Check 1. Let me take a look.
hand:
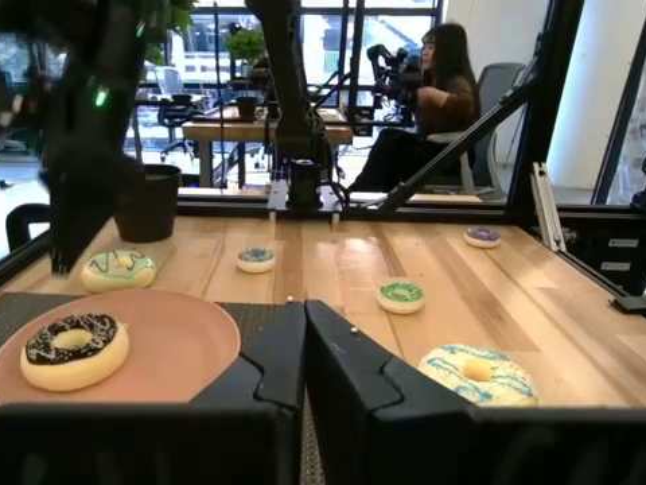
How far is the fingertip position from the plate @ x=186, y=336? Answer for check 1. 313 mm
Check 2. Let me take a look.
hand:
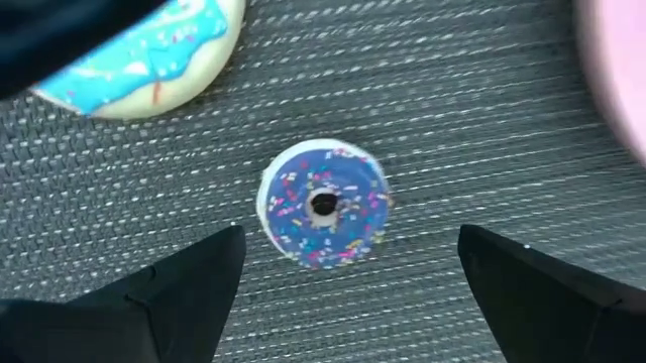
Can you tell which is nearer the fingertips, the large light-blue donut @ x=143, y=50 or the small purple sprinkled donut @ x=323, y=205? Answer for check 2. the small purple sprinkled donut
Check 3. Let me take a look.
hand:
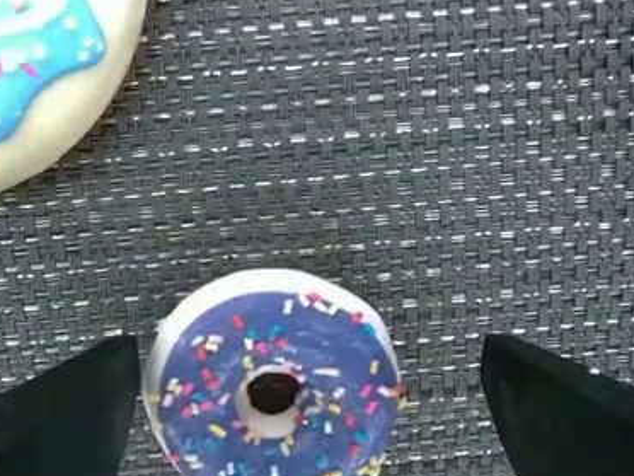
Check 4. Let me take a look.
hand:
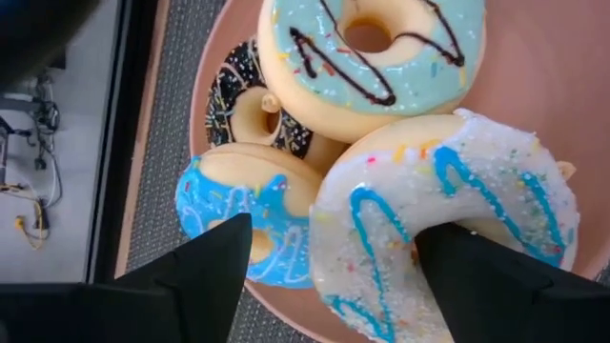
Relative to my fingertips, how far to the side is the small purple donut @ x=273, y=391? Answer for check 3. left 9 mm
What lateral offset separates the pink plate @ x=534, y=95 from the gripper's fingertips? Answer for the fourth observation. right 70 mm
